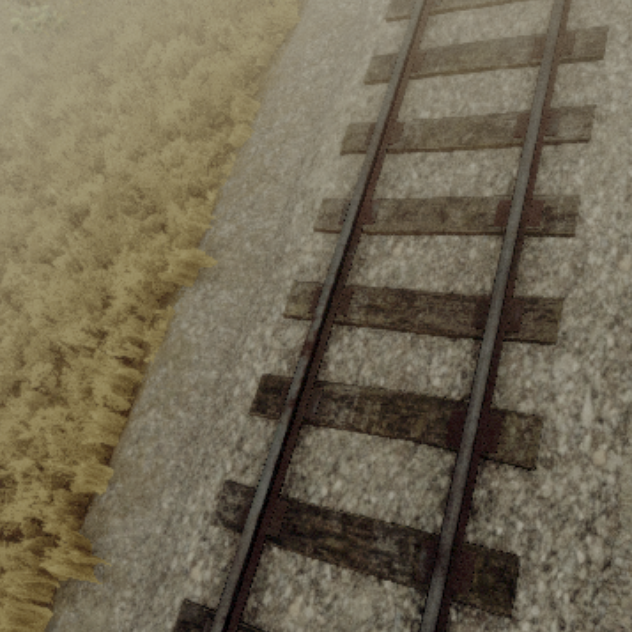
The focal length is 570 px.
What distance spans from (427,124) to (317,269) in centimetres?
195

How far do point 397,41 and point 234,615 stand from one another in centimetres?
647

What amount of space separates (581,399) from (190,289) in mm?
4303

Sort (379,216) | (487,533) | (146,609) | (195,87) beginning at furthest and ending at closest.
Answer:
1. (195,87)
2. (379,216)
3. (146,609)
4. (487,533)

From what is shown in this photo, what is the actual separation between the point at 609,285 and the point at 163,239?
4.93 m

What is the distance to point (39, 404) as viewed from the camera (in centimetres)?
717

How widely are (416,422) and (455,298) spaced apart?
3.87ft

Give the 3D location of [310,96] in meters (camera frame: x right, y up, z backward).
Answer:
(-0.08, 2.74, -7.43)

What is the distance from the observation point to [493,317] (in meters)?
4.61

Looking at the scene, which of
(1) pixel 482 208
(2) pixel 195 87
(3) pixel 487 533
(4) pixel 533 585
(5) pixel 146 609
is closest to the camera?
(4) pixel 533 585

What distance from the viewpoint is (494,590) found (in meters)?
3.78

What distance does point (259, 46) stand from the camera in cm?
872

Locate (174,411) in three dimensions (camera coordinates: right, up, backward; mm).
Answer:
(-1469, -1006, -5767)

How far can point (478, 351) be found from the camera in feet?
15.6

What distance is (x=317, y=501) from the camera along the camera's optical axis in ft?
15.0

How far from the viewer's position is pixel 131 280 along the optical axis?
6.88 metres

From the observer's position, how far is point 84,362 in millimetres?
6731

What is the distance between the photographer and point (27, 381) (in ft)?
23.6

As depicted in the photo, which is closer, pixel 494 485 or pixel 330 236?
pixel 494 485

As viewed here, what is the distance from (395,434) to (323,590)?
1.35 meters

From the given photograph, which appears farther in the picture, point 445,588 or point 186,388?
point 186,388

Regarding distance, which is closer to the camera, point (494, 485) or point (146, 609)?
point (494, 485)

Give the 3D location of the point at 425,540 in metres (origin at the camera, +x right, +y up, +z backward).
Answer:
(0.81, -1.68, -4.08)
